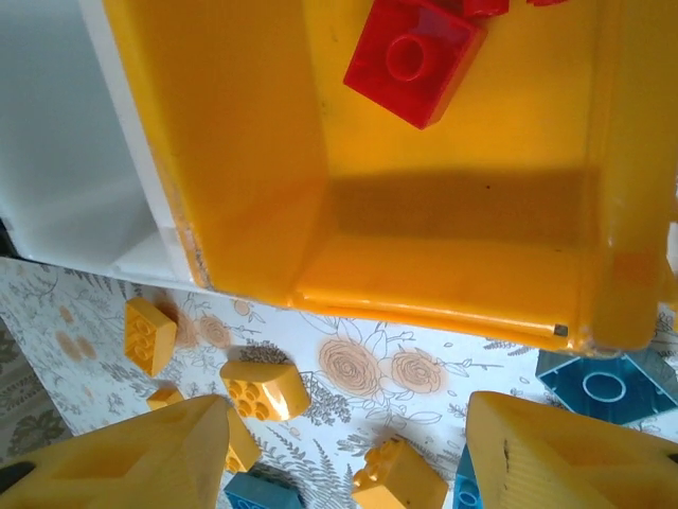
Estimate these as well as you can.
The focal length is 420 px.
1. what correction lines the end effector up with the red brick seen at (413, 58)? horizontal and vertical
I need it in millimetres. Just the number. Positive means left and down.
(-20, -73)
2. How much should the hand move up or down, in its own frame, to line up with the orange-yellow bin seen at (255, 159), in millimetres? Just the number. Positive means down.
-41
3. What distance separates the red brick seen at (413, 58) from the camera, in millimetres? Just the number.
121
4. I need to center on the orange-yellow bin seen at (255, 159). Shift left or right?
left
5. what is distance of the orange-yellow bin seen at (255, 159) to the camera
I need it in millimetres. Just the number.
140
